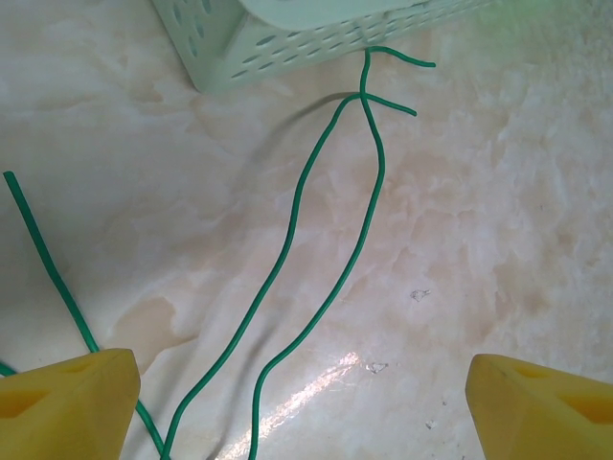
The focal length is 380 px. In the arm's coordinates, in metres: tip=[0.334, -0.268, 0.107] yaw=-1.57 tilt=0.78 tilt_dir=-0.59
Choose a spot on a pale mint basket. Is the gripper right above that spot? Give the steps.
Pale mint basket: pixel (231, 42)
Spot straight below the gripper: (207, 337)
Offset right in the image ≈ -0.013 m (as if seen from straight overhead; perspective puts the point's pixel right of the landing spot)
Offset up in the image ≈ 0.105 m
Image right, in the arm's axes = (cos(yaw), sin(yaw)) = (cos(-1.57), sin(-1.57)) = (0.001, -1.000)
Image up, in the arm's axes = (-sin(yaw), cos(yaw)) = (1.000, 0.001)
Move = offset right × image right + offset up × image up = -0.013 × (0.001, -1.000) + 0.105 × (1.000, 0.001) = (0.105, 0.013) m
New position = tip + move = (0.334, -0.268) + (0.105, 0.013) = (0.439, -0.255) m
Distance to move = √(0.105² + 0.013²) = 0.106 m
Lined up (within 0.02 m)? 0.106 ≥ 0.02, so no
